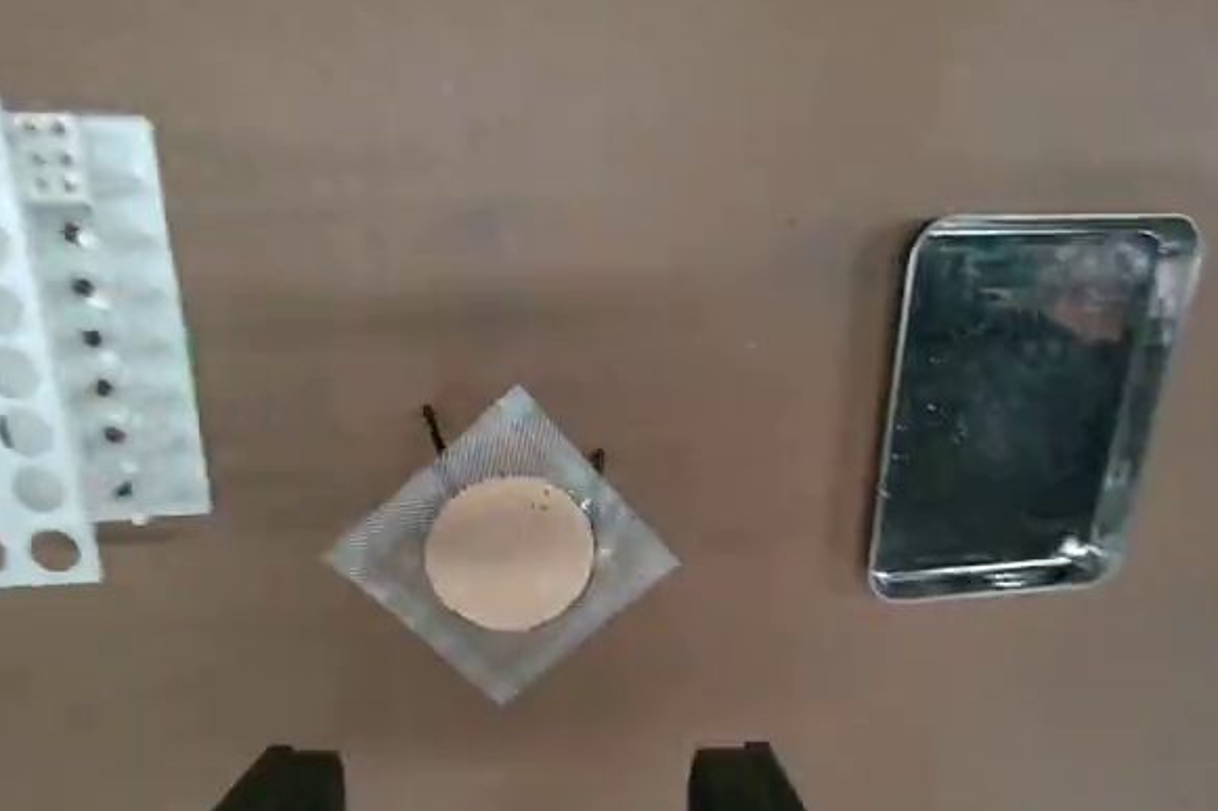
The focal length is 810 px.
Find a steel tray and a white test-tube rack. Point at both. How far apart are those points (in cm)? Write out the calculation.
Steel tray: pixel (1030, 403), depth ≈ 56.1 cm
White test-tube rack: pixel (28, 332), depth ≈ 35.8 cm
Difference in the image plane ≈ 56.1 cm
Depth difference = 56.1 − 35.8 = 20.3 cm
Total distance = √(difference in the image plane² + depth difference²) = √(56.1² + 20.3²) = 59.7 cm
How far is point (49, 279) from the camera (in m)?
0.43
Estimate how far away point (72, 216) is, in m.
0.42
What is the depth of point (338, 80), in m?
0.43
